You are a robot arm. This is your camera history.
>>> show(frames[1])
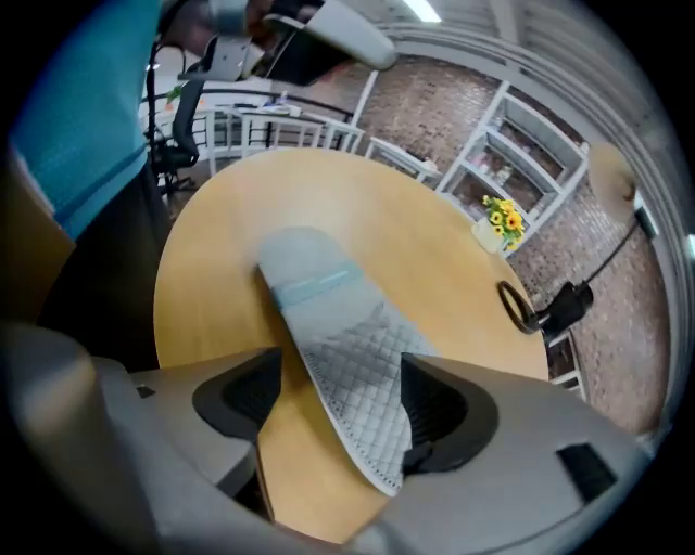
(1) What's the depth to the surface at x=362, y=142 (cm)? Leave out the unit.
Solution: 270.5
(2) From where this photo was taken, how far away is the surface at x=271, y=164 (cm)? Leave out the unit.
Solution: 30.9
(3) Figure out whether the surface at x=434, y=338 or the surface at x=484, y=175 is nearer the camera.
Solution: surface at x=434, y=338
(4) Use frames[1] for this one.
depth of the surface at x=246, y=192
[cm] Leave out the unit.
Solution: 22.4
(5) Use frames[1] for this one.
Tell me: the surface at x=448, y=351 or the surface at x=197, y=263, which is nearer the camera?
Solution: surface at x=197, y=263
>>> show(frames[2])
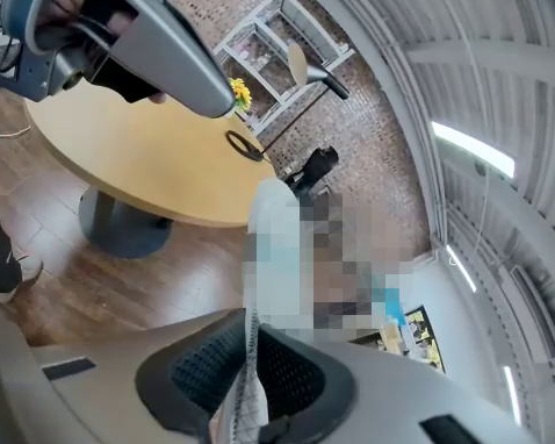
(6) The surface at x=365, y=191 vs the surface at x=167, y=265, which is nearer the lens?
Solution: surface at x=167, y=265
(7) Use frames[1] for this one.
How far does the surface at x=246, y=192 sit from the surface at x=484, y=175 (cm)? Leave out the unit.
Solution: 197.3
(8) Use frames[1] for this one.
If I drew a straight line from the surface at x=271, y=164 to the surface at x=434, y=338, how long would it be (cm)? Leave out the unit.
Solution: 44.3
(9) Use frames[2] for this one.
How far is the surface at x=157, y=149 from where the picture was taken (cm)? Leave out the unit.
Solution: 31.8
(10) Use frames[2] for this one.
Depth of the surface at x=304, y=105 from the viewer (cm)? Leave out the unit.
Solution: 239.5
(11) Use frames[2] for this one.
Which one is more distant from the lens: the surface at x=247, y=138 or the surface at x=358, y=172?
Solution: surface at x=358, y=172
